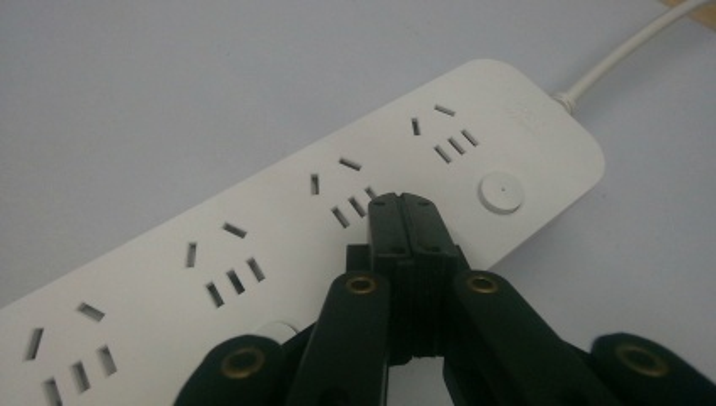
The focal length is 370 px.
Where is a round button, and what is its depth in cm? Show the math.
Position in the image: (500, 193)
Edges: (478, 193), (522, 193)
Size in the image = 522 - 478 = 44 px
True size ≈ 1.4 cm
Depth = focal length * true size / size in the image = 370 * 1.4 / 44 = 11.8 cm
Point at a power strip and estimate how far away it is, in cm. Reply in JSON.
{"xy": [473, 144], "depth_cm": 12.8}
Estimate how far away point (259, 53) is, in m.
0.183
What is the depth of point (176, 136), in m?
0.160
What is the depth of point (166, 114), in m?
0.165
